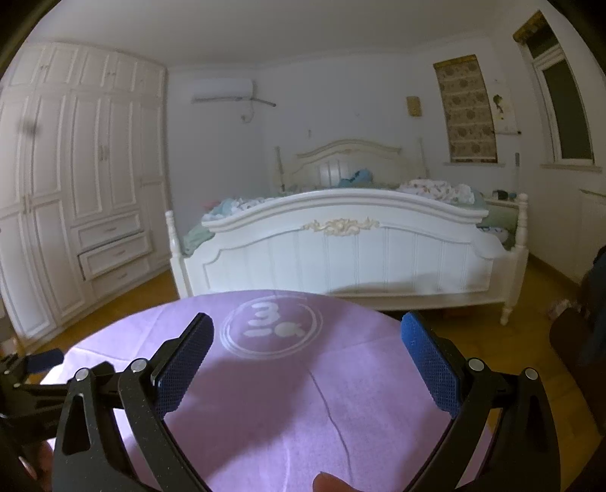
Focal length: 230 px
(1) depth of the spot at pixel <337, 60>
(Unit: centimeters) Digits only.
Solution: 220.5
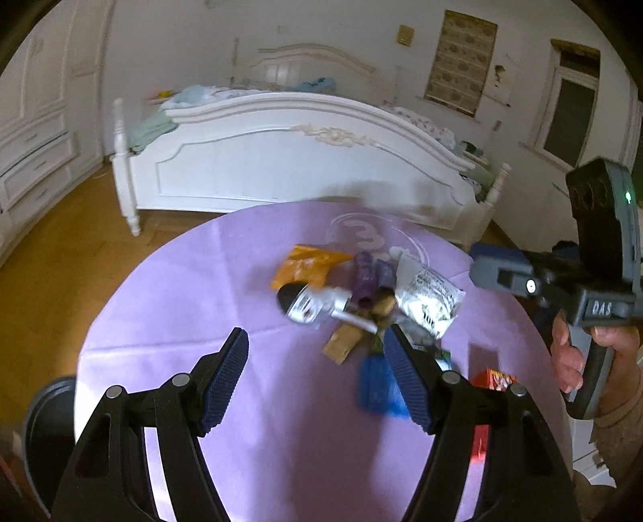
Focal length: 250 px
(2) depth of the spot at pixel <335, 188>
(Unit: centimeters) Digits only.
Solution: 98.3
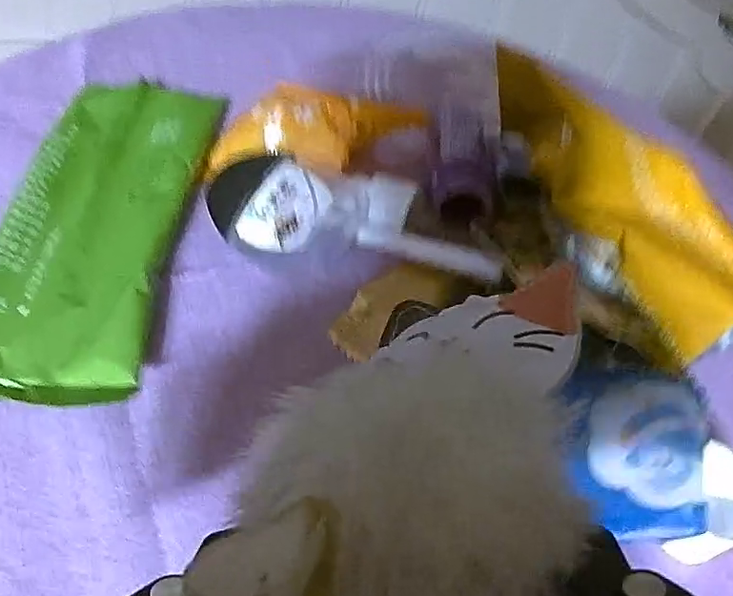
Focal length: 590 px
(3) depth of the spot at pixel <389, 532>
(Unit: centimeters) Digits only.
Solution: 8.9
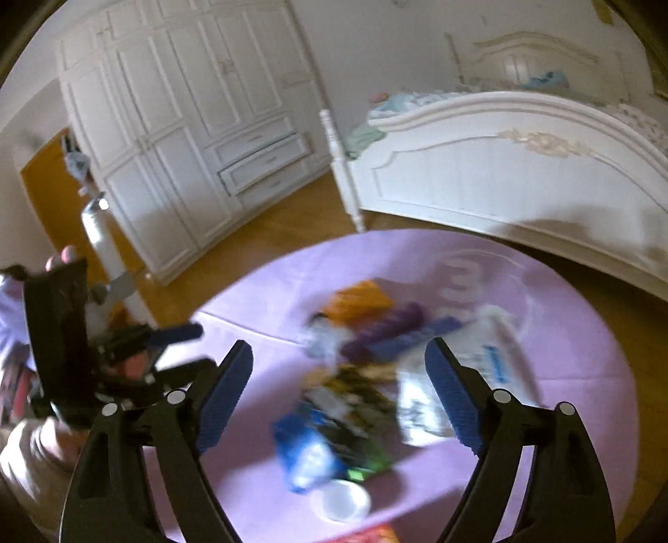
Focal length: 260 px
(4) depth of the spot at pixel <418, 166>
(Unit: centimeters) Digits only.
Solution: 82.7
